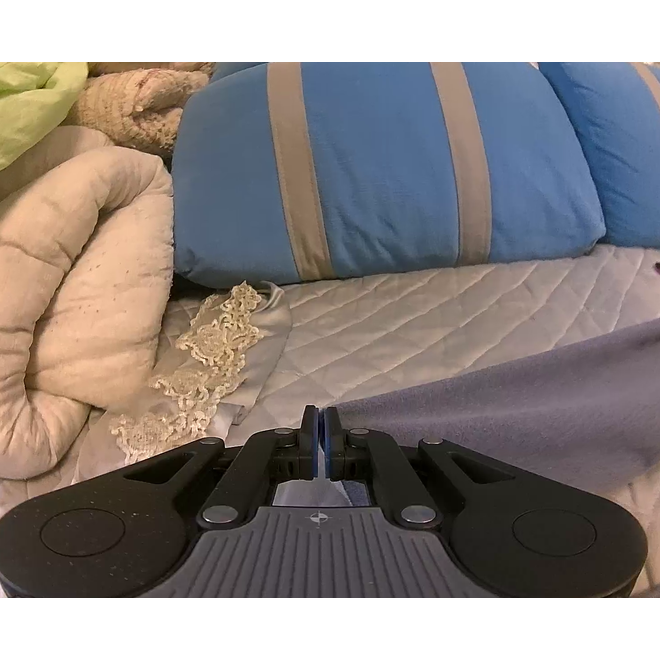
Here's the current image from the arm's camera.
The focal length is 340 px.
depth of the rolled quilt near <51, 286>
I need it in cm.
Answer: 24.0
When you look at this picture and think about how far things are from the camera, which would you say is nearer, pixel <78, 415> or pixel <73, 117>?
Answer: pixel <78, 415>
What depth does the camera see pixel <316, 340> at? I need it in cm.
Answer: 32.6
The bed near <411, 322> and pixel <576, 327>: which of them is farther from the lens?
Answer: bed near <411, 322>
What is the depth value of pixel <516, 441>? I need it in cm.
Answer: 16.4
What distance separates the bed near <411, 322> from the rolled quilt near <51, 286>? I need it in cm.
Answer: 36.1
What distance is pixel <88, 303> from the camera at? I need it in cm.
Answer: 27.2
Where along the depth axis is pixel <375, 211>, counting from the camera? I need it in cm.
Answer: 36.7
